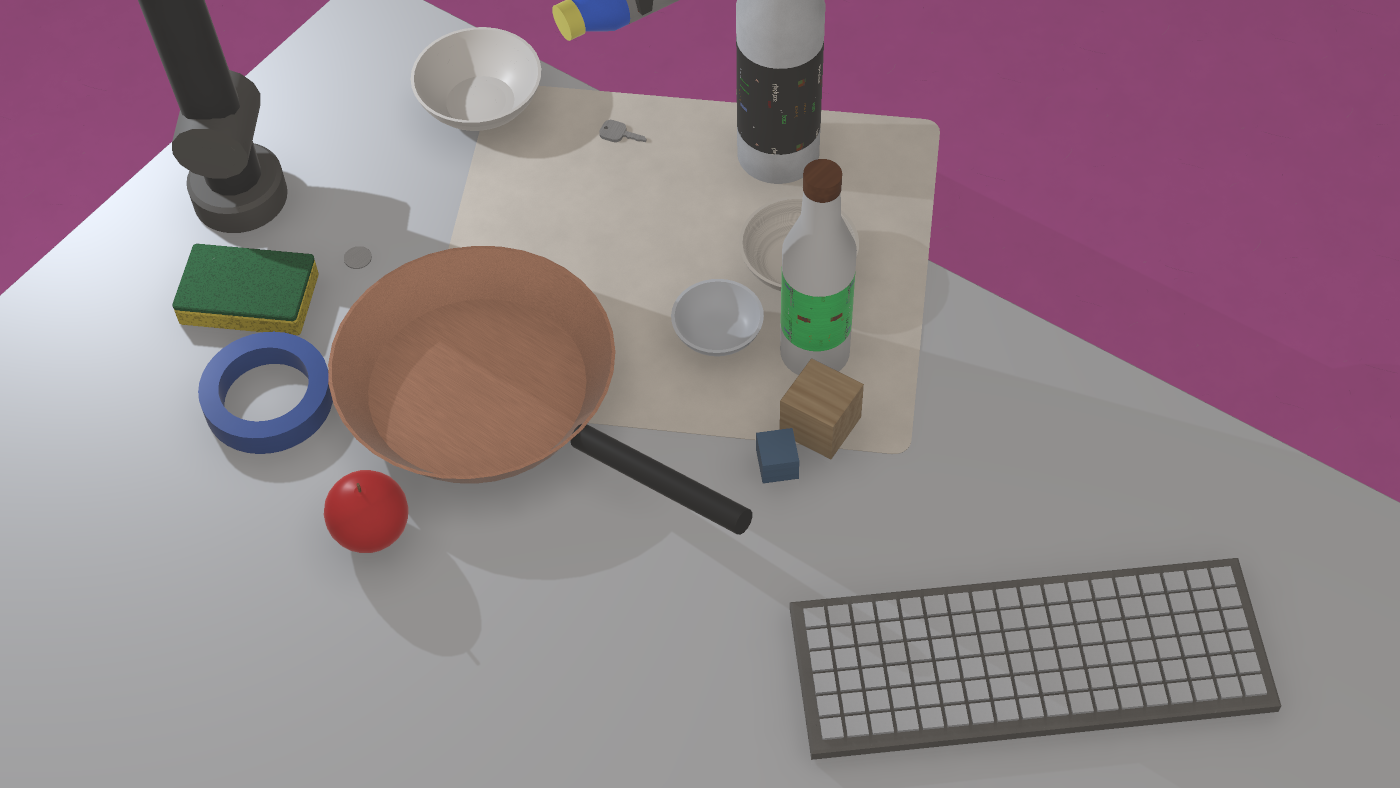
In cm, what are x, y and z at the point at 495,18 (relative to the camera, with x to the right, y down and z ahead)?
(-30.4, -55.8, 300.2)

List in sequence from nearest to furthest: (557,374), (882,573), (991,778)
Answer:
1. (991,778)
2. (882,573)
3. (557,374)

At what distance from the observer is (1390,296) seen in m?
2.674

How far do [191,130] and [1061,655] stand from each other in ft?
2.776

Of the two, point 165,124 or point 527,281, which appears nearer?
point 527,281

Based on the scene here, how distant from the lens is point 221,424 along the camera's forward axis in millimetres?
1680

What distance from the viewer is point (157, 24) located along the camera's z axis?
1636mm

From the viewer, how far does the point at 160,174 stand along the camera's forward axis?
187.1 cm

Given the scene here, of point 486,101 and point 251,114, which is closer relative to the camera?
point 251,114

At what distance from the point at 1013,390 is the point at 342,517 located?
56.9cm

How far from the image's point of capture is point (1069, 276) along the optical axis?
2704 millimetres

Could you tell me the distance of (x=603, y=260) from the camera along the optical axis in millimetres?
1801

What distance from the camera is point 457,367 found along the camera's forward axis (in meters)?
1.732

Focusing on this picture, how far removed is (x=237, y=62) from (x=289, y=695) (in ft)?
5.294

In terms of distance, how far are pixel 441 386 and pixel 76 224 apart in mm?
1269

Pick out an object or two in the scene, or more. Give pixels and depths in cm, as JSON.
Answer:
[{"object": "sponge", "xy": [246, 289], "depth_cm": 175.6}]

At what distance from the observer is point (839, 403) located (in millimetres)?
1647

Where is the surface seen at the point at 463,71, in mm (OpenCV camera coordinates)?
(-225, -307, 1923)
